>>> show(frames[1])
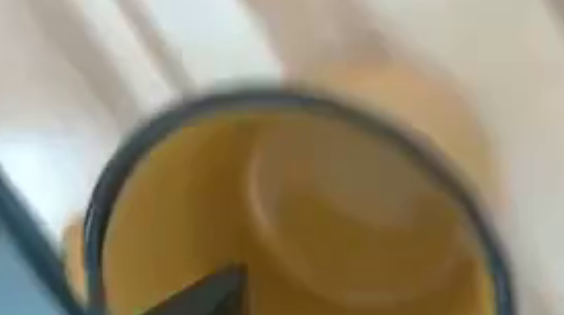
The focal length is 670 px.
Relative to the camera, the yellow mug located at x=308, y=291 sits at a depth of 10.0 inches.
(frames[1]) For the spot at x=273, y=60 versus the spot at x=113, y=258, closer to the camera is the spot at x=113, y=258.
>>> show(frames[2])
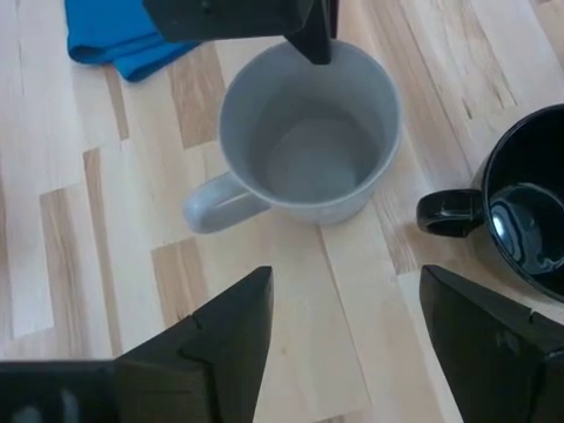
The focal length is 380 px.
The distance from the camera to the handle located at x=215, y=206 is 8.5 inches.
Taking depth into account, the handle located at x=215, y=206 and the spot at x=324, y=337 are 5.1 inches apart.
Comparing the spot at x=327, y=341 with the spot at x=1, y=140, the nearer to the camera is the spot at x=327, y=341.
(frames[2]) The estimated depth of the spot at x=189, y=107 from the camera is 13.1 inches.
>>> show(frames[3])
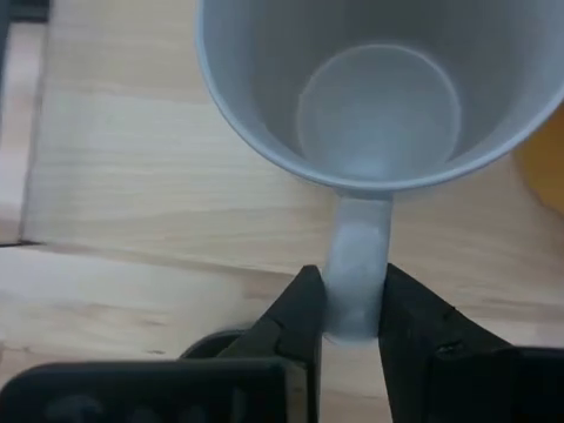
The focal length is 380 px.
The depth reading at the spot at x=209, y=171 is 8.5 inches.
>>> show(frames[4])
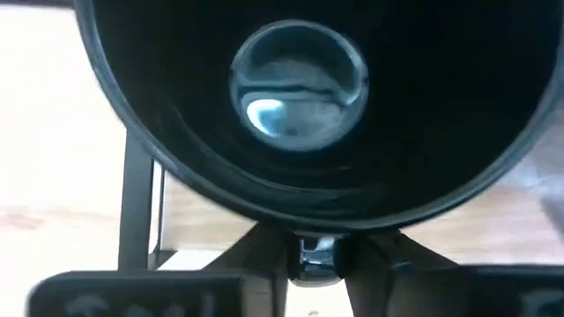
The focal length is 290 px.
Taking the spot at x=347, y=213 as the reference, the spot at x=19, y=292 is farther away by 8.1 inches.
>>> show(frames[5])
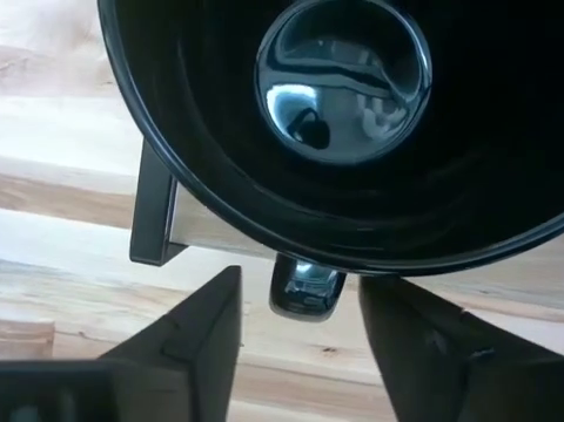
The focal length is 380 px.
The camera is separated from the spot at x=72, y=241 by 12.2 inches.
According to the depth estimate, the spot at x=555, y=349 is 12.4 inches from the camera.
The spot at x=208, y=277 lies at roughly 12.3 inches from the camera.
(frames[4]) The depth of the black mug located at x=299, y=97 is 5.9 inches.
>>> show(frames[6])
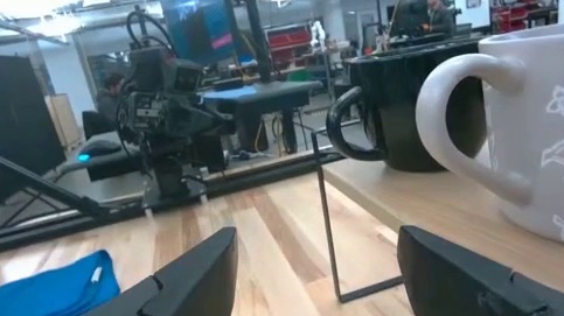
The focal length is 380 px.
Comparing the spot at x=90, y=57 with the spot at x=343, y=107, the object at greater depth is the spot at x=90, y=57.
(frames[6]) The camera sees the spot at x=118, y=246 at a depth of 24.2 inches.
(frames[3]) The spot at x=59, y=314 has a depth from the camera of 15.1 inches.
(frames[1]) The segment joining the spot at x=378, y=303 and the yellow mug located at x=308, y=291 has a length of 1.1 inches.
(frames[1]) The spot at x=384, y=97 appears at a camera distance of 9.5 inches.
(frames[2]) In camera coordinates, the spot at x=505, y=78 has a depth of 11.5 inches.
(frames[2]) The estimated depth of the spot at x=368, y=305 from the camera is 10.7 inches.
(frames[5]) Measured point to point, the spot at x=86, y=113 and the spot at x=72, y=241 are 4.2 inches apart.
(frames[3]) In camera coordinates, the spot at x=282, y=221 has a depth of 8.3 inches.
